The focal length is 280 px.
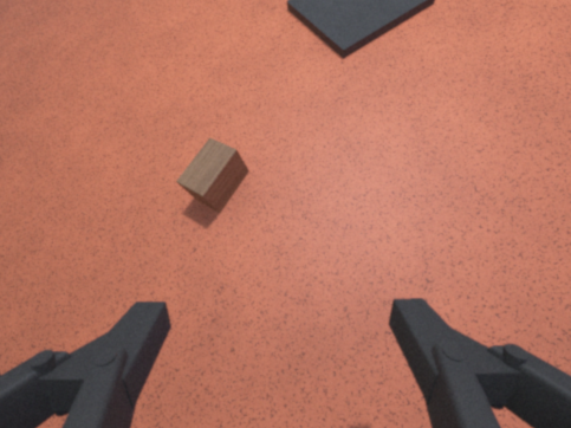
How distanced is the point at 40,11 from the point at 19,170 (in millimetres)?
314

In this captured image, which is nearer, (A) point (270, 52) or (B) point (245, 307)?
(B) point (245, 307)

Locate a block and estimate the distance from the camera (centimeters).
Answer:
(214,174), 20.3 centimeters

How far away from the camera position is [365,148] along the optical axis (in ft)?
0.743

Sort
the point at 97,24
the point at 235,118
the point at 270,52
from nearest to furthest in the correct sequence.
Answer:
the point at 235,118 < the point at 270,52 < the point at 97,24

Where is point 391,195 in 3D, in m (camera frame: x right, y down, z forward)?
(0.080, -0.014, 0.207)

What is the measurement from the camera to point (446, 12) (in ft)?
0.878

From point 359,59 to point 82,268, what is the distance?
0.314m

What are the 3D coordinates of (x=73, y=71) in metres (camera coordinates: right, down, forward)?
(-0.268, -0.180, 0.345)

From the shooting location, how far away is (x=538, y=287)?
0.553ft

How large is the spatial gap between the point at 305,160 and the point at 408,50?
14.7cm

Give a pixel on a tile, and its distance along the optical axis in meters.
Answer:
(357, 12), 0.276 meters

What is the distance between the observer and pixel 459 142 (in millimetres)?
214

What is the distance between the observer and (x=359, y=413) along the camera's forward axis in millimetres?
161

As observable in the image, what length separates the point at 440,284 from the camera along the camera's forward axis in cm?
17.9

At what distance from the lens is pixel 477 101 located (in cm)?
22.5

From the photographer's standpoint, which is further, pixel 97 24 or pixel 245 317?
pixel 97 24

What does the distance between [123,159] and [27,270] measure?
12.8cm

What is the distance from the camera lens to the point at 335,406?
164 mm
